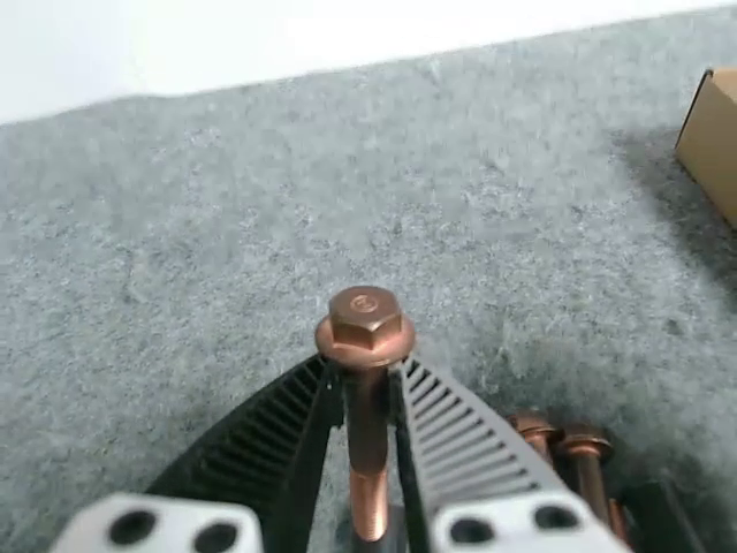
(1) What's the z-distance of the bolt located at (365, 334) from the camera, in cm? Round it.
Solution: approx. 10 centimetres
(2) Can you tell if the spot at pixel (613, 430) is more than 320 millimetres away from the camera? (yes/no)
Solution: no
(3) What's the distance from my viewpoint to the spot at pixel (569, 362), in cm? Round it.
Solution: approx. 21 centimetres
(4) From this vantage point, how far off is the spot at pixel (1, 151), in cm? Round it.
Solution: approx. 37 centimetres
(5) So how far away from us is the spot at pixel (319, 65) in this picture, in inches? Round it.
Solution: approx. 16 inches
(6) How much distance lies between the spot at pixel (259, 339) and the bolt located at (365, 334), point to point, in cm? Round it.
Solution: approx. 15 centimetres
